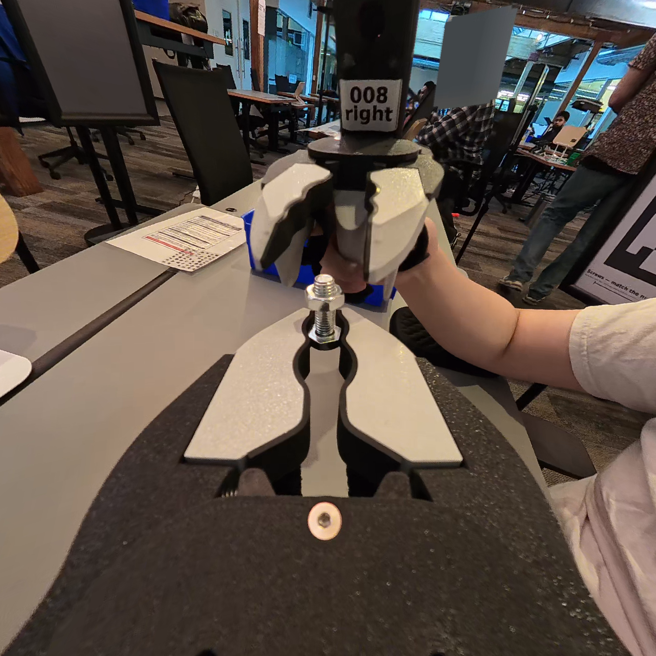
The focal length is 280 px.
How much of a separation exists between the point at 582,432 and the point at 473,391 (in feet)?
4.57

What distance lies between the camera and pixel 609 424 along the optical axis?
1.34 m

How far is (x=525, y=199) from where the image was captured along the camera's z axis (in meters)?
4.66

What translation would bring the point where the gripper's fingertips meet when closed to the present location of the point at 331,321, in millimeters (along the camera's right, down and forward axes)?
(2, 5, -34)

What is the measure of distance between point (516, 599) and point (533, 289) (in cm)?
259.6

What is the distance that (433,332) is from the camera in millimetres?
367

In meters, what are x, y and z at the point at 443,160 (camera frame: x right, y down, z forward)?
(0.734, -1.063, 1.742)

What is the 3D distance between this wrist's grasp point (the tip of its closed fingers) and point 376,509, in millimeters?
103

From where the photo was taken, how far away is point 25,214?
6.431ft

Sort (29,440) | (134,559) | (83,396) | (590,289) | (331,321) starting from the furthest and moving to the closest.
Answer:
(590,289) → (83,396) → (29,440) → (331,321) → (134,559)

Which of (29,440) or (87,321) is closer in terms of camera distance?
(29,440)

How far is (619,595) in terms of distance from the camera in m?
0.24

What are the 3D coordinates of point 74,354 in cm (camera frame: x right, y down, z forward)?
(-30.9, 3.3, 33.5)

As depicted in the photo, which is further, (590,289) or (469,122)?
(469,122)

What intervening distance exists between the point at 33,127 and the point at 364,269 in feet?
19.00

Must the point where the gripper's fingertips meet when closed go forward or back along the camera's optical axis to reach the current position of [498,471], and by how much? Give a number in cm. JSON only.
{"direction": "back", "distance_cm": 8.2}

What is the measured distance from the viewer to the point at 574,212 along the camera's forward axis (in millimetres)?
1775

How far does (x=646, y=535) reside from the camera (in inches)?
9.52

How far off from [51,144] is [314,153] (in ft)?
15.84

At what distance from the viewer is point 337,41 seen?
0.16 meters

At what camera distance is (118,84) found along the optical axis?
0.65 metres

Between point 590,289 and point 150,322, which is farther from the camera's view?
point 590,289

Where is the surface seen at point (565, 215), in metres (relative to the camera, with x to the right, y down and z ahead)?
(1.544, -0.731, 1.788)

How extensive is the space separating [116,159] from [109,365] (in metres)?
0.71

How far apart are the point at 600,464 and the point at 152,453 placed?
1.72m

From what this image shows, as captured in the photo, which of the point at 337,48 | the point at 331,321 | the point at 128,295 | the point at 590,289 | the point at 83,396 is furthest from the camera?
the point at 590,289

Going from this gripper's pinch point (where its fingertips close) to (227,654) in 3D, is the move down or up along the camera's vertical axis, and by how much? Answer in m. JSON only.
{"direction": "down", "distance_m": 0.051}
